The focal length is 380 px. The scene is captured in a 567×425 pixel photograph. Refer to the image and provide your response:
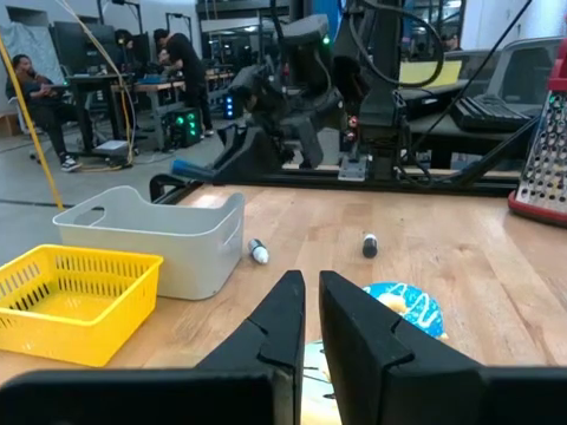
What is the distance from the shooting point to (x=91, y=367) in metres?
0.315

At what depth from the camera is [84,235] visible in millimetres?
392

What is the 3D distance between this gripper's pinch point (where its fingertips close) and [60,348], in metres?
0.292

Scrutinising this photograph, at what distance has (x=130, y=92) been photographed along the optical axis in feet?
12.788

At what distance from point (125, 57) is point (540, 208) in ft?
13.610

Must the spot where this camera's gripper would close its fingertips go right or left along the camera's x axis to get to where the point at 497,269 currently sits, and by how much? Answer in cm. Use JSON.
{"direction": "right", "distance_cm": 24.8}

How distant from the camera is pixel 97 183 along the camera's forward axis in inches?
131.58

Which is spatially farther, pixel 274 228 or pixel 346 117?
pixel 274 228

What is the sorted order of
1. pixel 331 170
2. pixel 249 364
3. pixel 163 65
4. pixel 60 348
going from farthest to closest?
1. pixel 163 65
2. pixel 331 170
3. pixel 60 348
4. pixel 249 364

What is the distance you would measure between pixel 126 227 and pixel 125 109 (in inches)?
150.34

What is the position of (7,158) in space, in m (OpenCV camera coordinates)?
(-3.263, -0.636, 4.404)

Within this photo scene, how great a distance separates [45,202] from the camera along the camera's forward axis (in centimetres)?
300.9

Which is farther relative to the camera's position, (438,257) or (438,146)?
(438,146)

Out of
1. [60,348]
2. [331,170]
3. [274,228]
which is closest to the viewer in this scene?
[60,348]

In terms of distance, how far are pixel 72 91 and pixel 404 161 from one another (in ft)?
12.114

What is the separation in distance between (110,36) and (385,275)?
424.0 centimetres

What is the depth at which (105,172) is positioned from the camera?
363.5cm

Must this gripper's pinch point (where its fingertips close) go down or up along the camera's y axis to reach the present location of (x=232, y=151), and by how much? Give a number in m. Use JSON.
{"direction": "up", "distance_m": 0.092}

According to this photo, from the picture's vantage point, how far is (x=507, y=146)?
696mm

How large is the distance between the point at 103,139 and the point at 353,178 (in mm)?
4135

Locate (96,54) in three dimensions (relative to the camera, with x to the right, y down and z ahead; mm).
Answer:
(-1823, -1535, 3666)

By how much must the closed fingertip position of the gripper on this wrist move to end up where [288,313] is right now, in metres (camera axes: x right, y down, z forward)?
(-0.006, 0.000, -0.032)

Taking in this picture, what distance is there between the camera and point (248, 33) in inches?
179.15

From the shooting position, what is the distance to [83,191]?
10.366 ft

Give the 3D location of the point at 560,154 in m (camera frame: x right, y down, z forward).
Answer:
(0.397, -0.084, 0.555)

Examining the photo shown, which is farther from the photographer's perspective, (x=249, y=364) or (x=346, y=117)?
(x=346, y=117)

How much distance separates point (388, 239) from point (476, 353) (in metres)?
0.231
